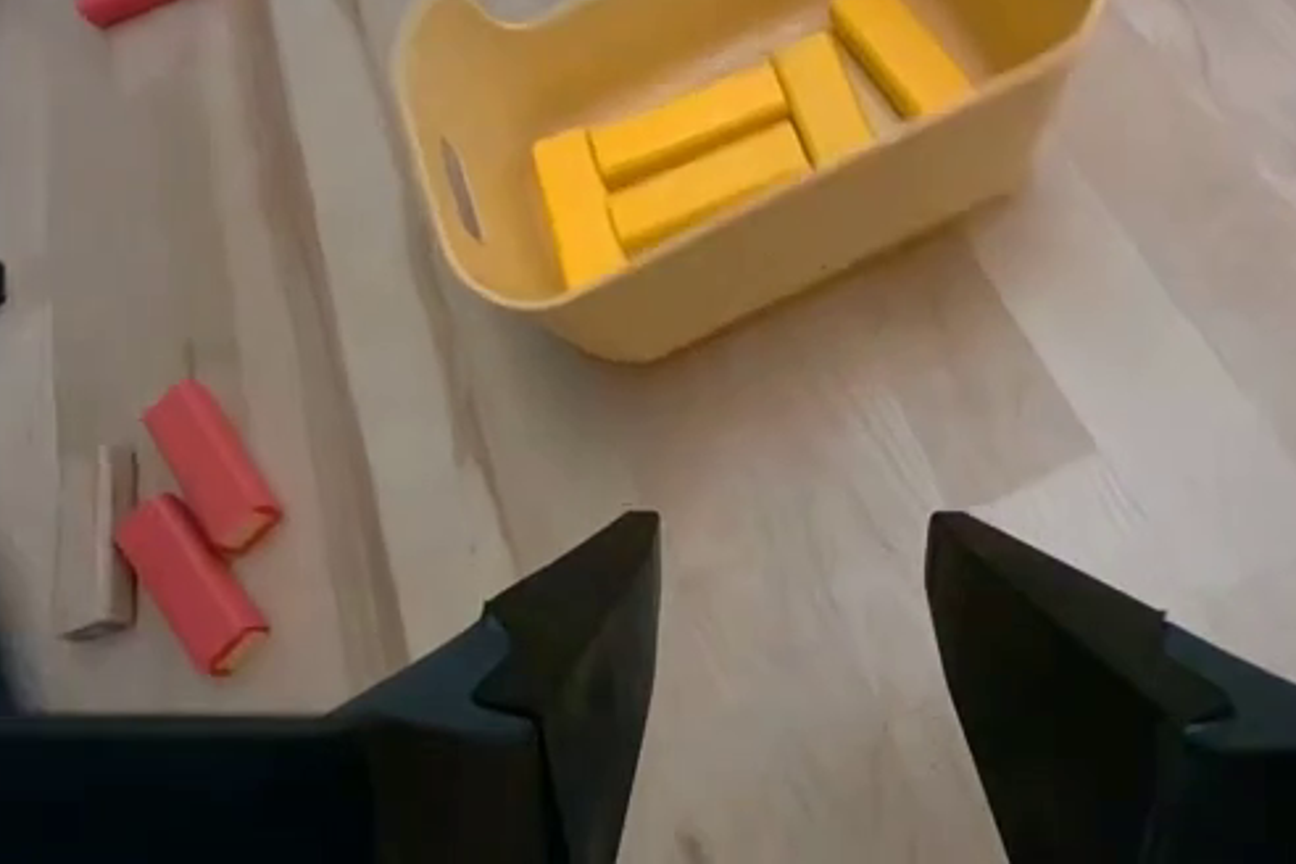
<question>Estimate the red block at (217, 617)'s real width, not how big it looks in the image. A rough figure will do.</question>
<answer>about 27 millimeters</answer>
